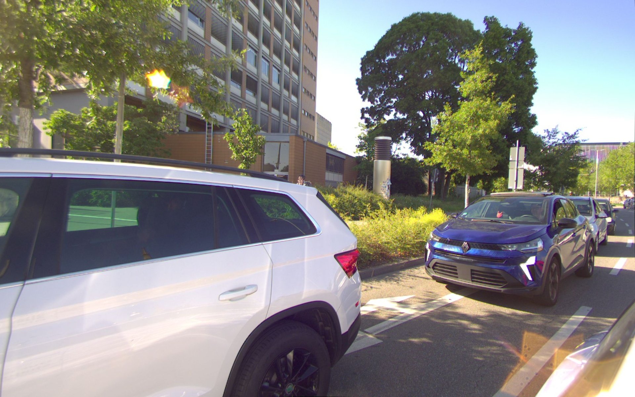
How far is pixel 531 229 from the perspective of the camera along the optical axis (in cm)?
468

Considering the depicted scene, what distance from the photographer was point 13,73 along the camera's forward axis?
3.67m

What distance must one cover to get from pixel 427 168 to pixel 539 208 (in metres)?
25.0

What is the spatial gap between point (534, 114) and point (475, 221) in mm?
29296

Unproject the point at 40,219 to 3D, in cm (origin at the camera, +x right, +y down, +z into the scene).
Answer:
(-108, 9, 130)

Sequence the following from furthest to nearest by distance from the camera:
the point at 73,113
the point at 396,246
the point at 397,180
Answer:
the point at 397,180, the point at 73,113, the point at 396,246

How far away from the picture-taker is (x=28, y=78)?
3.62m

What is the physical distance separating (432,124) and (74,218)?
11.5 meters

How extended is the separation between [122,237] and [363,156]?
20501 millimetres

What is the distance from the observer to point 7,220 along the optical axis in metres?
1.31

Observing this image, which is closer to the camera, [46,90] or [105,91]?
[105,91]

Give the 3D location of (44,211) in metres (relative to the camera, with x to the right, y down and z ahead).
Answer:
(-1.09, 0.06, 1.34)

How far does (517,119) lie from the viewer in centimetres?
2903

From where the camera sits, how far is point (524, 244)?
445 cm

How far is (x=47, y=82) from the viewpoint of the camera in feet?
13.2

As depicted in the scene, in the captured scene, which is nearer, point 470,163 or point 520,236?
point 520,236

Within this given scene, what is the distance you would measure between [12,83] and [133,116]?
66.9 ft

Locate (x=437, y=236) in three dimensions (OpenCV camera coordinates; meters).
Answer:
(1.94, 0.62, 5.12)

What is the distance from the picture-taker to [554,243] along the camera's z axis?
14.7ft

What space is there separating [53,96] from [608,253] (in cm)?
1267

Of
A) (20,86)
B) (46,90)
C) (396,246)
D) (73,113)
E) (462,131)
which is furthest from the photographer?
(73,113)

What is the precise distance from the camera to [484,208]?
6.91 metres

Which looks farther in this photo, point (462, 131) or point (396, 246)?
point (462, 131)
